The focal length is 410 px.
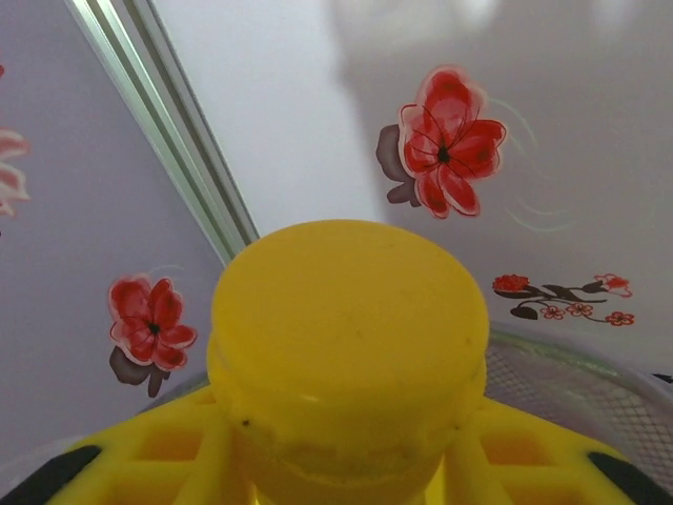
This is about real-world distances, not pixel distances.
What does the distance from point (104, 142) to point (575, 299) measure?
392mm

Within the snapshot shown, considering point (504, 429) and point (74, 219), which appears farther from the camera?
point (74, 219)

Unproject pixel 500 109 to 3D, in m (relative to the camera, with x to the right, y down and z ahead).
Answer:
(0.101, -0.088, 0.254)

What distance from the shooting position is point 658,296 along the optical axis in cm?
31.8

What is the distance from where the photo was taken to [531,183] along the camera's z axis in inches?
11.18

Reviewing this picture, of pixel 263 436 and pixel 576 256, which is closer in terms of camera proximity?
pixel 263 436

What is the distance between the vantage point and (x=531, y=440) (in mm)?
67

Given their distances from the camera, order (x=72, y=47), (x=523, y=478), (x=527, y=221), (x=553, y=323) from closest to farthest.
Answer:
1. (x=523, y=478)
2. (x=72, y=47)
3. (x=527, y=221)
4. (x=553, y=323)

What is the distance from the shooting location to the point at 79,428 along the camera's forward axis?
0.30 metres

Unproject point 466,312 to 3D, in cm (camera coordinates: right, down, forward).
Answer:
(2.1, 1.0, 6.7)

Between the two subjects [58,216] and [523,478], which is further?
[58,216]

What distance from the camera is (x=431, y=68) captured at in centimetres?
24.9

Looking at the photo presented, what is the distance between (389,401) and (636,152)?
0.878 ft

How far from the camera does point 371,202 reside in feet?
1.14

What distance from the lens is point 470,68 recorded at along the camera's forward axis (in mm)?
241

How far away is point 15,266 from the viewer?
0.25 meters

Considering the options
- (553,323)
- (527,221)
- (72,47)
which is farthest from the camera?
(553,323)

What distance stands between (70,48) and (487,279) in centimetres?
35.7

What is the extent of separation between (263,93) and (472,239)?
200 mm

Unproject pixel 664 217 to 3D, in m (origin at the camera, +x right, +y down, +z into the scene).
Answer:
(0.216, -0.023, 0.269)

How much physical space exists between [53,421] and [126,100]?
0.23 meters

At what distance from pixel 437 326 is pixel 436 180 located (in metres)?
0.26

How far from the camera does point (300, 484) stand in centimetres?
6.7
